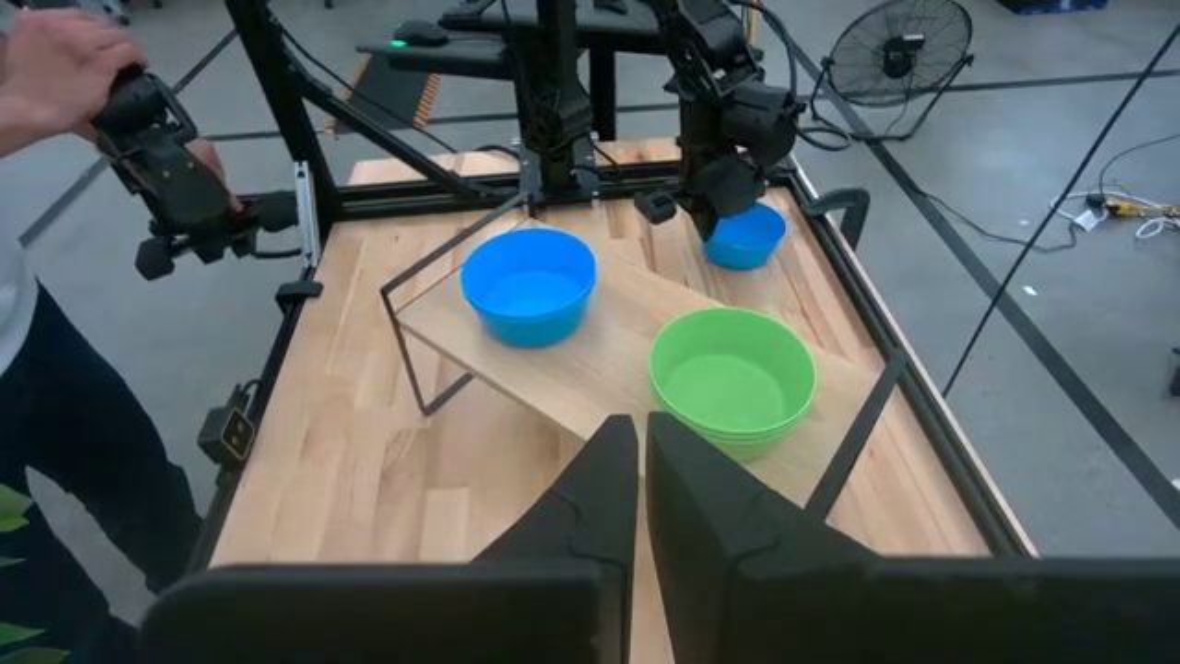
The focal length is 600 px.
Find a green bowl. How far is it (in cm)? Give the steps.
Pixel: (731, 362)
Opposite edges: (667, 325), (797, 418)
Size in pixels = √((797 − 667)² + (418 − 325)²) = 160 px
Physical size ≈ 11.8 cm
Distance = focal length × physical size / size in pixels = 600 × 11.8 / 160 = 44.2 cm
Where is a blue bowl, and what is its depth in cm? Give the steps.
Pixel: (530, 270)
Opposite edges: (461, 287), (592, 287)
Size in pixels = 592 − 461 = 131 px
Physical size ≈ 11.7 cm
Distance = focal length × physical size / size in pixels = 600 × 11.7 / 131 = 53.6 cm
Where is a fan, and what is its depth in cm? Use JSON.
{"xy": [898, 58], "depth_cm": 255.3}
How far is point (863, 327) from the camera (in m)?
0.73
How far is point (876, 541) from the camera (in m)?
0.54
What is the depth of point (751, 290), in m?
0.79
